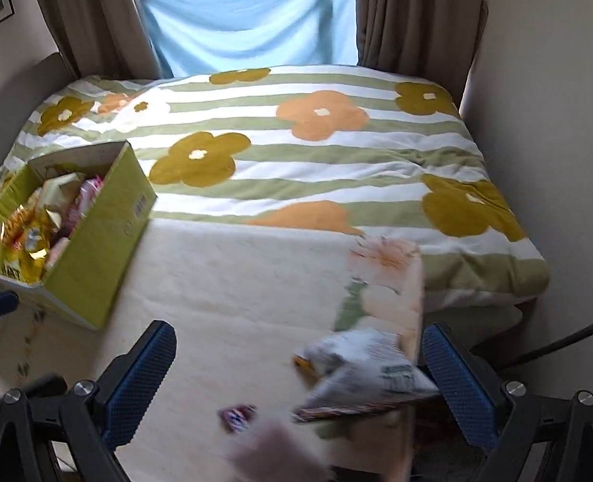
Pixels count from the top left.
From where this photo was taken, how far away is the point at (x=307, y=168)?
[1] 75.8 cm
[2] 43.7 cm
[1]
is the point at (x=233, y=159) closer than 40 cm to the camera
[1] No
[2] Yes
[1]
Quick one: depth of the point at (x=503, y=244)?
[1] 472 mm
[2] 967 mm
[1]
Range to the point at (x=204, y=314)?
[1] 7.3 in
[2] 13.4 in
[2]
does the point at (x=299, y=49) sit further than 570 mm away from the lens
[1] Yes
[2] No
[1]
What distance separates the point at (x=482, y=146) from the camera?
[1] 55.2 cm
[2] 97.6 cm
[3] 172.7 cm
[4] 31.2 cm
[2]
